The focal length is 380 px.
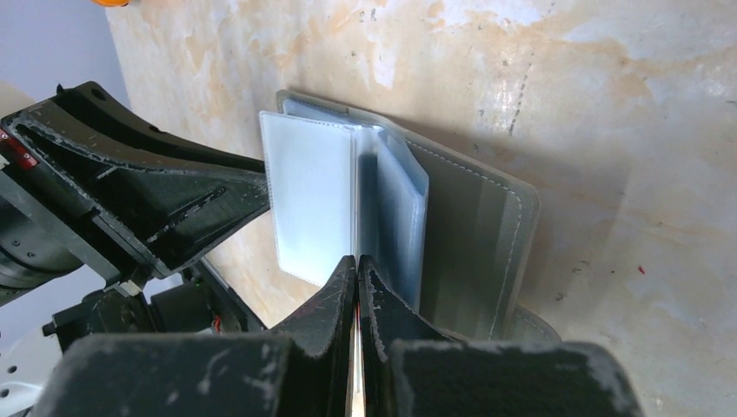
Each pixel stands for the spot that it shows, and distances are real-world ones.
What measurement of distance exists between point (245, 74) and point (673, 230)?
9.31 inches

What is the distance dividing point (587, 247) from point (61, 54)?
0.694 metres

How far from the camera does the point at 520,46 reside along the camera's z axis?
10.7cm

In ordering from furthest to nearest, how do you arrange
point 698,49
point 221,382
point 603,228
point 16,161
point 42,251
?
1. point 42,251
2. point 16,161
3. point 603,228
4. point 698,49
5. point 221,382

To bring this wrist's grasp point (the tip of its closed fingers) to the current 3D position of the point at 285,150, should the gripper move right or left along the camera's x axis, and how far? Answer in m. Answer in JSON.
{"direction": "left", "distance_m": 0.036}

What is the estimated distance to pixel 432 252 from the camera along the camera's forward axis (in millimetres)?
153

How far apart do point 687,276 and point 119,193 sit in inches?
8.99

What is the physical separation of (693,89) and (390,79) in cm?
9.5

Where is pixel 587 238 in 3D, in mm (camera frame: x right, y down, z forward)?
(63, 8, 108)

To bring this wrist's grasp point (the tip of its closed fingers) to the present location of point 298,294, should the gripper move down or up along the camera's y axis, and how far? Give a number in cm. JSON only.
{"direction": "down", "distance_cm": 4.2}

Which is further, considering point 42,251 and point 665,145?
point 42,251

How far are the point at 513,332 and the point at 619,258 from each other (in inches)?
1.96

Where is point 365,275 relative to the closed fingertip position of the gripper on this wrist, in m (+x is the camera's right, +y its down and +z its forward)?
(0.003, 0.000, -0.030)

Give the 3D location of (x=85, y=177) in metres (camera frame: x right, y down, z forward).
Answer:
(-0.135, -0.016, 0.177)

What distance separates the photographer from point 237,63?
9.68 inches

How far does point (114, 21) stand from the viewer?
48.0 centimetres

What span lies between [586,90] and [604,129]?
1.1cm

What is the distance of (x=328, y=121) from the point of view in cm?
17.1

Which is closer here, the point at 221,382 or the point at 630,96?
the point at 221,382

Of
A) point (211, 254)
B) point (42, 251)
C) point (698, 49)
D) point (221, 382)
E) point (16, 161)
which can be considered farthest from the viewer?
point (211, 254)

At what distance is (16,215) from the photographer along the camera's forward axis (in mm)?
183

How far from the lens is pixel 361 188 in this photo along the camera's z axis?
0.160 metres

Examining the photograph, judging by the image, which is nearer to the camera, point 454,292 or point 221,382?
point 221,382

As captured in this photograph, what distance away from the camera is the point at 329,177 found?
170 millimetres

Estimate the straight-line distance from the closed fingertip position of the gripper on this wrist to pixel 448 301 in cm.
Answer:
4.0

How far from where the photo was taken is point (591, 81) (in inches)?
3.78

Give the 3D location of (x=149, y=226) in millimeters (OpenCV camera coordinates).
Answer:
(-117, 8, 199)
